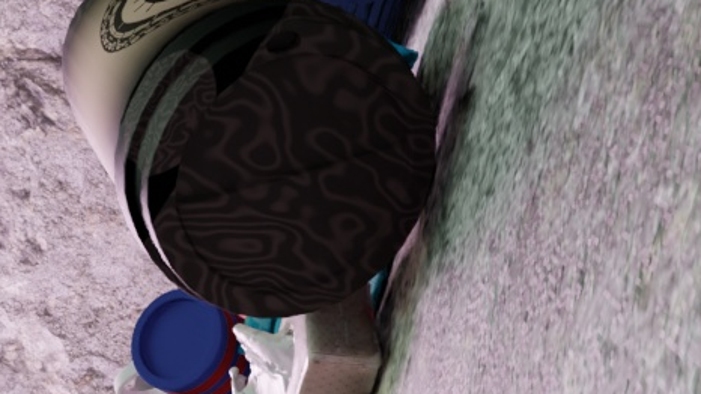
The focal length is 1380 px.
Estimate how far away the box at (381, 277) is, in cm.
90.6
